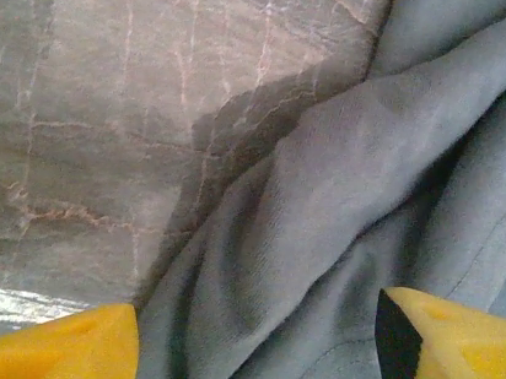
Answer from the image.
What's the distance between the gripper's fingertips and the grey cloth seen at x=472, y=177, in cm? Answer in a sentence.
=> From the end effector fingertips to the grey cloth seen at x=472, y=177 it is 7.8 centimeters.
